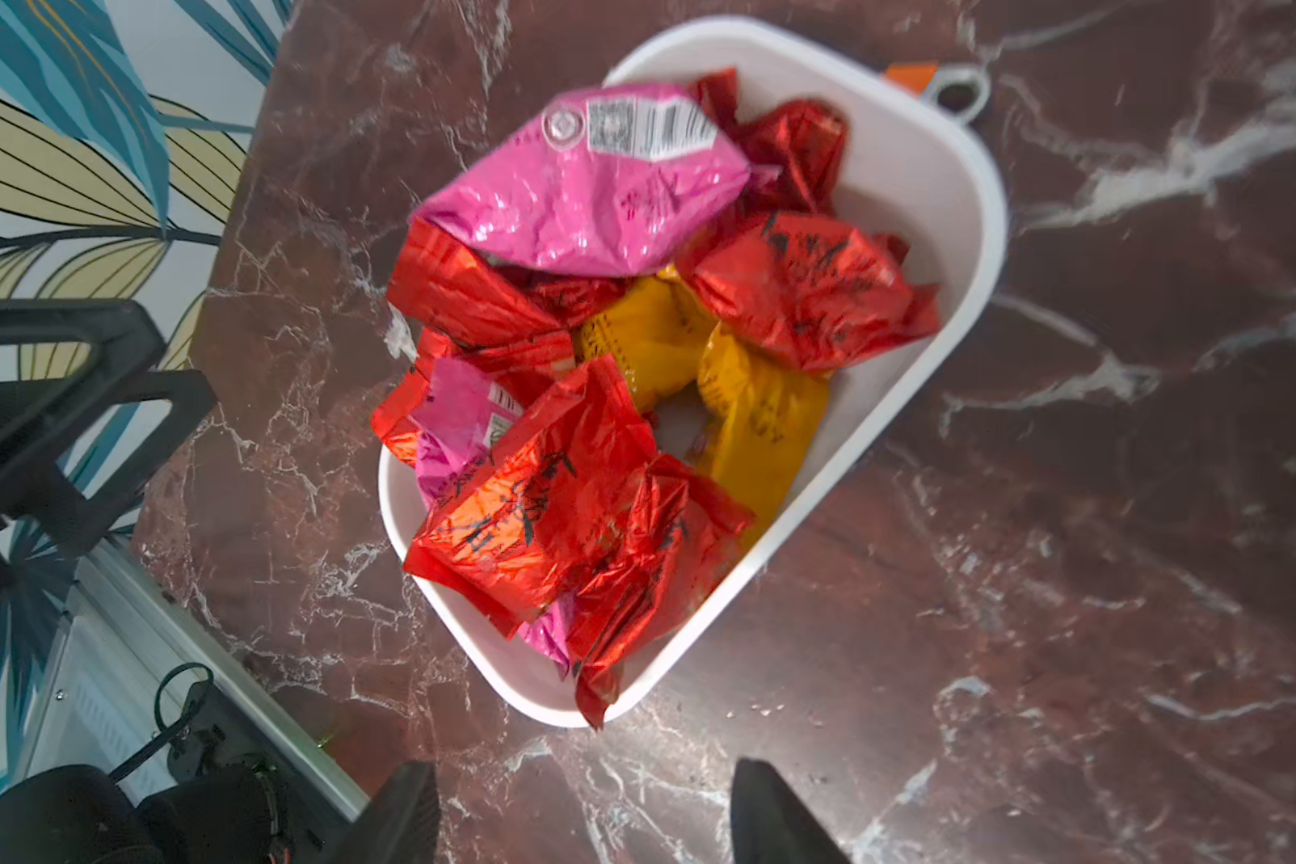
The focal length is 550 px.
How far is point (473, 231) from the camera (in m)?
0.196
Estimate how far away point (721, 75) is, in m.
0.214
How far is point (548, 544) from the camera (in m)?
0.185
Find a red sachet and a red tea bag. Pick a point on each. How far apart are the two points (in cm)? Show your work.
Red sachet: pixel (806, 288), depth ≈ 19.3 cm
Red tea bag: pixel (650, 587), depth ≈ 17.8 cm
Difference across the image ≈ 11.2 cm
Depth difference = 19.3 − 17.8 = 1.5 cm
Distance = √(difference across the image² + depth difference²) = √(11.2² + 1.5²) = 11.3 cm
